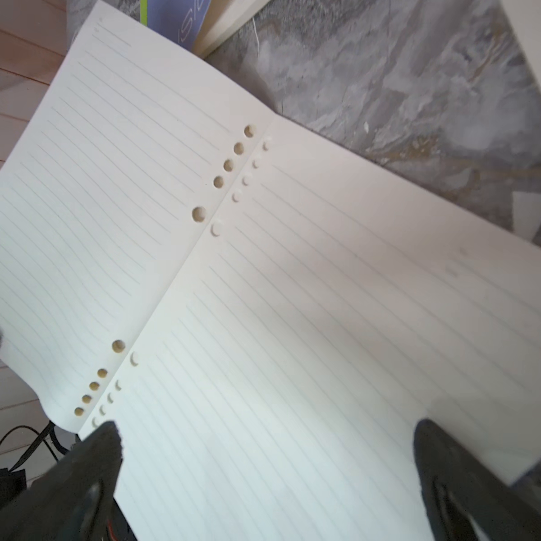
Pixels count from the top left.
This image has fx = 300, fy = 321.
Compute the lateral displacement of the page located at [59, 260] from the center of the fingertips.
Left: 12.7 centimetres

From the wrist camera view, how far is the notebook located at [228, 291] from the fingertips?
7.0 centimetres

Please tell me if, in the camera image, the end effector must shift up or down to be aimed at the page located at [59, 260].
Up

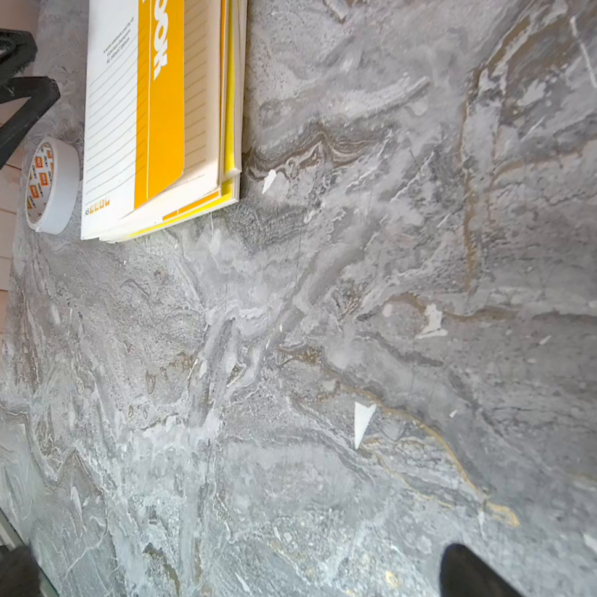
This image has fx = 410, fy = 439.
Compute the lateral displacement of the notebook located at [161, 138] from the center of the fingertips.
Left: 5.3 centimetres

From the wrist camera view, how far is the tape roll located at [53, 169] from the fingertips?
43.6 centimetres

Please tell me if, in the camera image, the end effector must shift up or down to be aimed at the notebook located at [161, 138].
Up

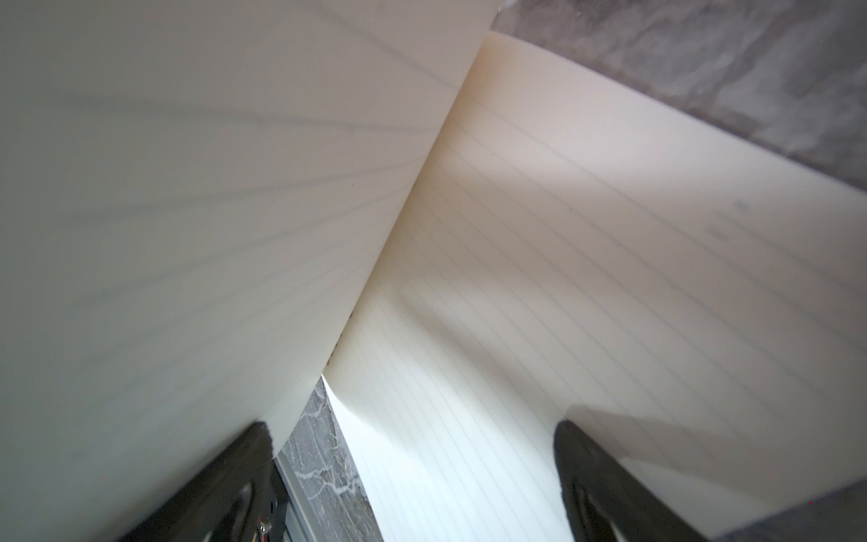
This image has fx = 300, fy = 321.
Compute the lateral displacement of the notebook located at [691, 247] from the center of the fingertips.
Right: 6.9 centimetres

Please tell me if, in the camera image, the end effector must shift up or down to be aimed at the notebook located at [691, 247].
Up

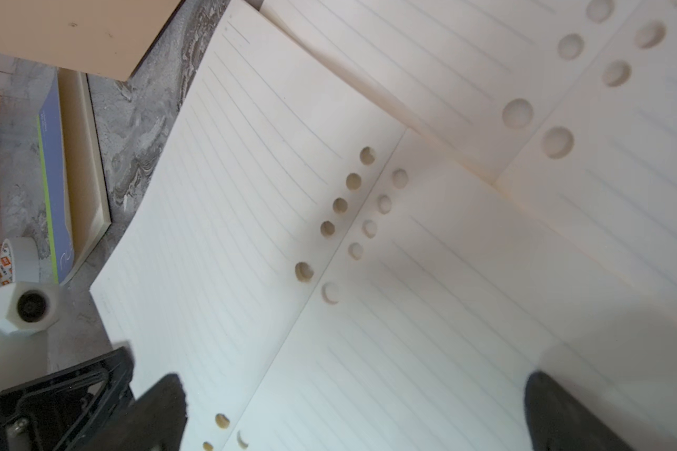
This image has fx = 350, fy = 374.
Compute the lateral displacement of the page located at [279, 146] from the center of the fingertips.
Left: 3.6 centimetres

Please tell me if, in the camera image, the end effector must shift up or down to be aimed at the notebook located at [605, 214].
Up

